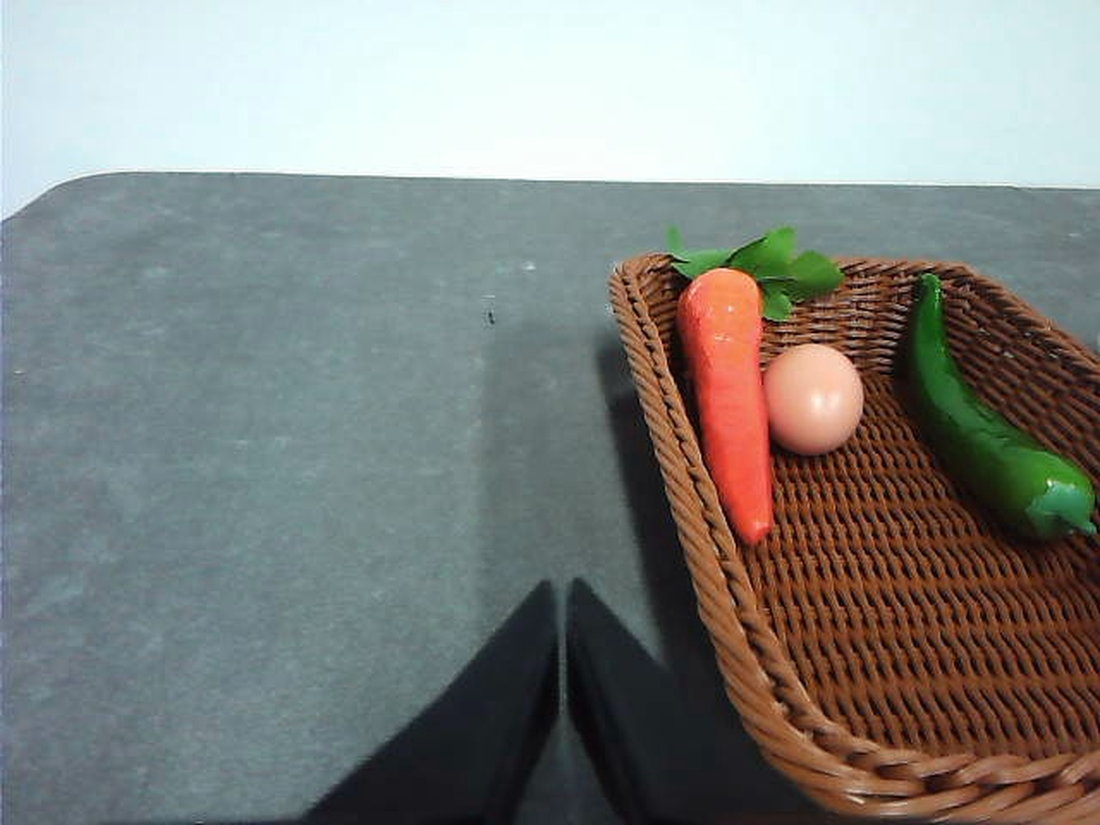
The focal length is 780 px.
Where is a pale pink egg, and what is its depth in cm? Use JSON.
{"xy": [813, 396], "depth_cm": 32.6}
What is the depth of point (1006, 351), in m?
0.37
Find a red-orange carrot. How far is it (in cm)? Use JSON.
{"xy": [729, 389], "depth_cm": 32.5}
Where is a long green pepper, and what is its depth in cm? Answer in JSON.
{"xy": [990, 442], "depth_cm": 31.2}
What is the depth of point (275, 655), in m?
0.26
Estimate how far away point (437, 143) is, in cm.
68.8
